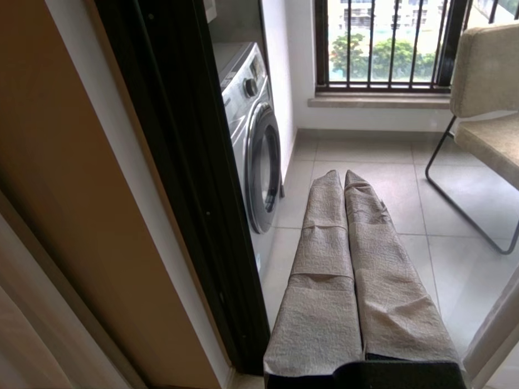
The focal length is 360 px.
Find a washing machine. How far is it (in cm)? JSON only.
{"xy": [237, 56], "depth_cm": 118.0}
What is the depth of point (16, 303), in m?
0.644
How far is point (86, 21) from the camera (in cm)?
46.9
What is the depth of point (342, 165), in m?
2.040
